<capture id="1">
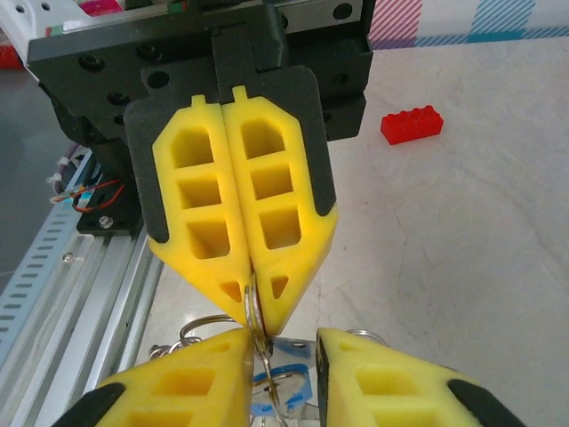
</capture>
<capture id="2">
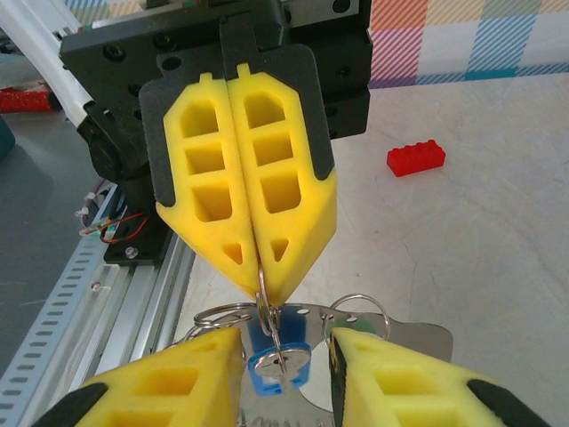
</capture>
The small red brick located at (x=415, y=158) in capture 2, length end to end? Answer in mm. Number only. 70
